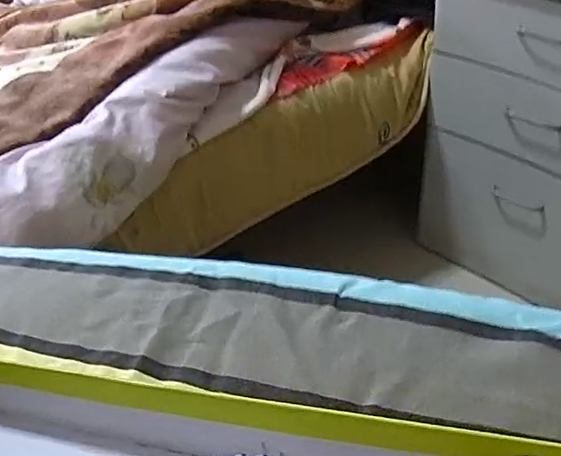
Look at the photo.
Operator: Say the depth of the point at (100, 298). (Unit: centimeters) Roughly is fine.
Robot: 24
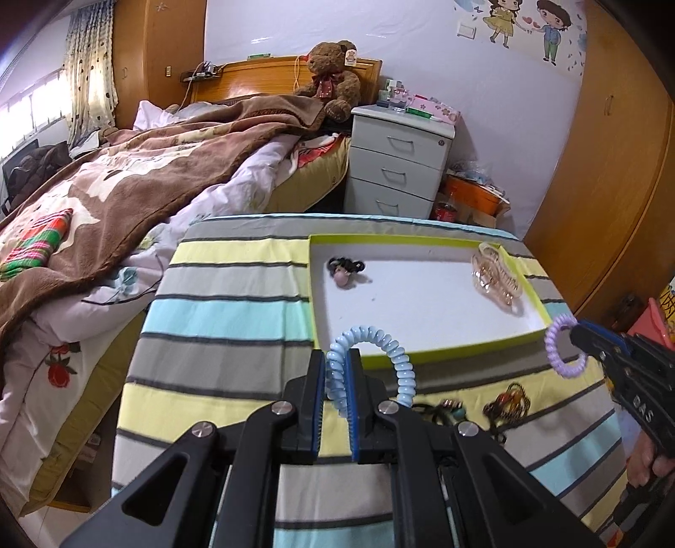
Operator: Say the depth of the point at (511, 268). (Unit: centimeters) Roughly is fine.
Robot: 31
